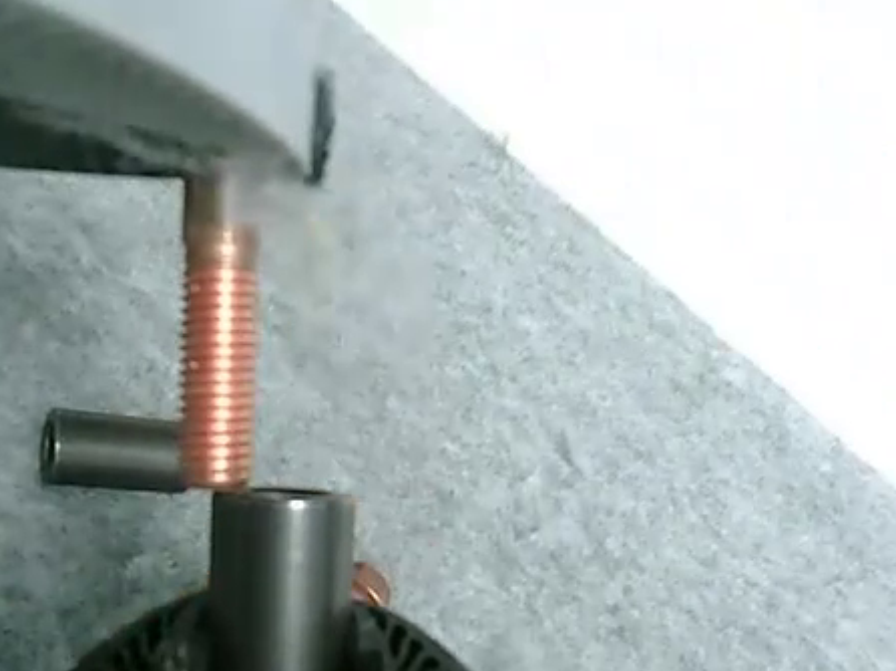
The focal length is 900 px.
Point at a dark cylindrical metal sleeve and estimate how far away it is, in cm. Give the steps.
Pixel: (278, 607)
Edge pixels: (210, 634), (345, 640)
Span in pixels = √((345 - 210)² + (640 - 634)²) = 135 px
True span ≈ 1.7 cm
Depth = focal length × true span / span in pixels = 900 × 1.7 / 135 = 11.3 cm
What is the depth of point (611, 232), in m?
0.426
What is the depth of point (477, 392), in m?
0.299
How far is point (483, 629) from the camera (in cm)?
23.3
